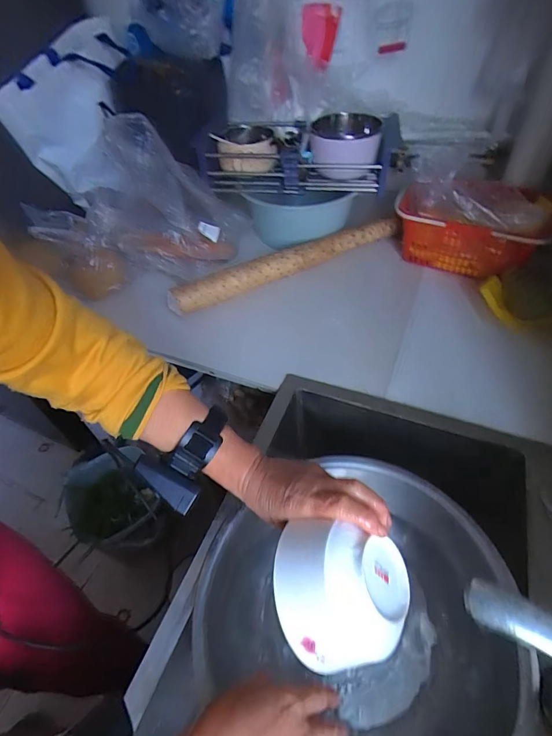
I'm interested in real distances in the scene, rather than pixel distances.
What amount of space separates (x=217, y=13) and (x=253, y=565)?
3.286ft

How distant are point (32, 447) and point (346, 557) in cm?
141.4

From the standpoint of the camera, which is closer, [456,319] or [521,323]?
[521,323]

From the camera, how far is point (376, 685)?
1.229 ft

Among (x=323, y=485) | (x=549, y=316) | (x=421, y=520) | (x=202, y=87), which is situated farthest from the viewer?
(x=202, y=87)

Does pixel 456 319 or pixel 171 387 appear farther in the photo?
pixel 456 319

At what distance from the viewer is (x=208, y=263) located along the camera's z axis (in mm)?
769

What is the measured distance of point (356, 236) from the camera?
76.3 centimetres

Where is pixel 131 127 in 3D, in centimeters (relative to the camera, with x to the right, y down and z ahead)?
(-23.4, -39.0, 61.0)

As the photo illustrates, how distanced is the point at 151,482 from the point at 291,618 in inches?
6.81

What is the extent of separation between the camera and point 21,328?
26.4 cm

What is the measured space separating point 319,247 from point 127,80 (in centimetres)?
57.0

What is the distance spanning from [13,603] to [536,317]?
0.82 m

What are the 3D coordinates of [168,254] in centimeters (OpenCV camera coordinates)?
(-20.0, -21.1, 70.3)

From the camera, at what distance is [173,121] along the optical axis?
78.8 centimetres

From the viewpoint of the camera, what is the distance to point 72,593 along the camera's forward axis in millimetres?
533

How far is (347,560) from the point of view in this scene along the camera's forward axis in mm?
294

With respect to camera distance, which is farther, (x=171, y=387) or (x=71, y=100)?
(x=71, y=100)

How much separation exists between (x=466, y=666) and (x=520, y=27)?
0.92 m

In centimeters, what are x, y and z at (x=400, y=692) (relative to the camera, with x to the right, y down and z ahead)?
(12.5, 32.5, 37.7)

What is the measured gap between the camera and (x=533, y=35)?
2.018ft

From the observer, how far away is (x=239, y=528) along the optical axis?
45.3 centimetres

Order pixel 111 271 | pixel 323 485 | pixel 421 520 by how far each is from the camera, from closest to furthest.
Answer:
pixel 323 485 < pixel 421 520 < pixel 111 271
